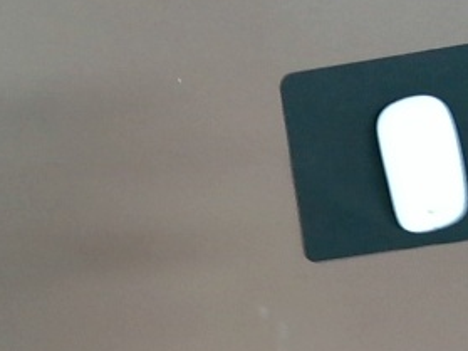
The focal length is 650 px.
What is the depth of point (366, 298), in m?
0.582
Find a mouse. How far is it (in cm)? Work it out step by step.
Location: (421, 163)
Edge pixels: (408, 98), (439, 229)
Span in pixels = sqrt((439 - 408)**2 + (229 - 98)**2) = 135 px
Actual span ~ 11.3 cm
Depth = focal length * actual span / span in pixels = 650 * 11.3 / 135 = 54.4 cm
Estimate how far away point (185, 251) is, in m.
0.566
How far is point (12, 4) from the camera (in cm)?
48.5
